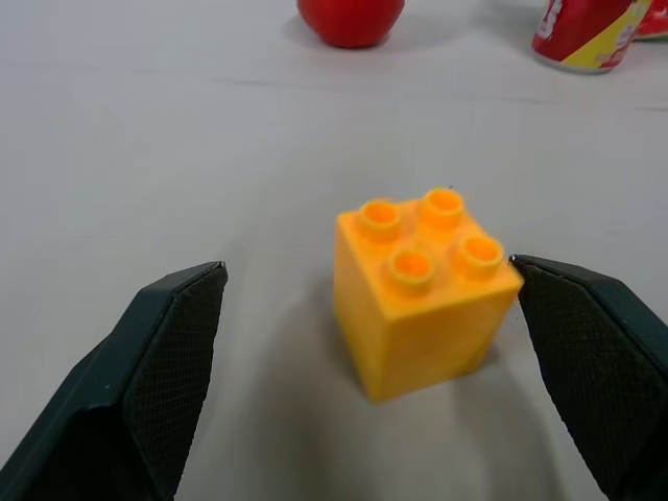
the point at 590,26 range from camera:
21.4 centimeters
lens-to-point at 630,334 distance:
6.1 centimeters
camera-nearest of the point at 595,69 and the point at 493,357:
the point at 493,357
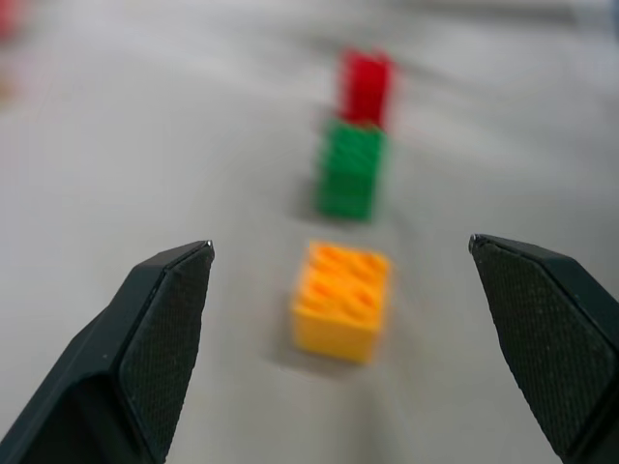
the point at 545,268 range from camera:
7.3 centimeters
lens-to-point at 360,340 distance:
15.9 centimeters
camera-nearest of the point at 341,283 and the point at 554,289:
the point at 554,289
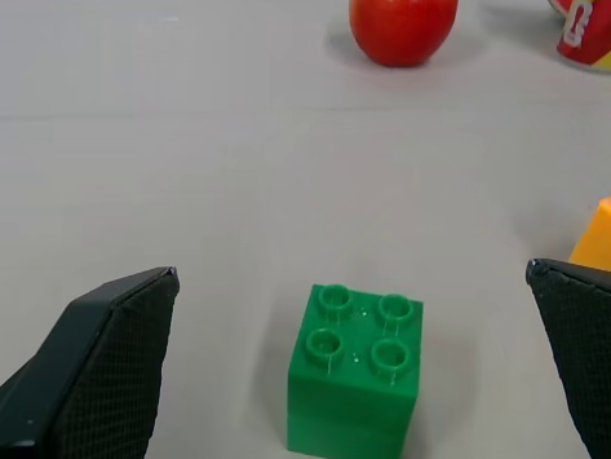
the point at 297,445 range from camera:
14.4 centimeters
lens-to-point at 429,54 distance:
35.9 centimeters
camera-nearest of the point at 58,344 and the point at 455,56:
the point at 58,344
